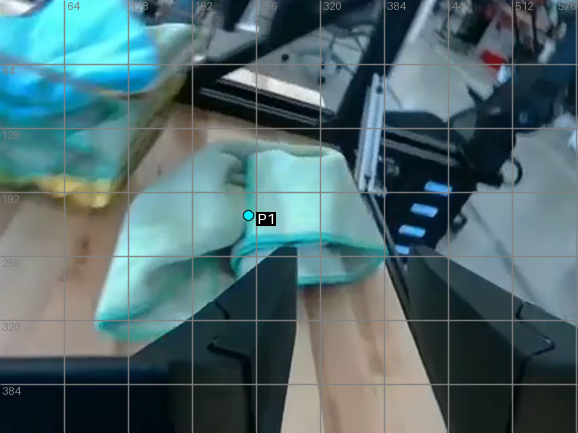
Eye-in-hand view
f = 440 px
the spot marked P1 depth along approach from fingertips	8.6 inches
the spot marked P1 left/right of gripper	left
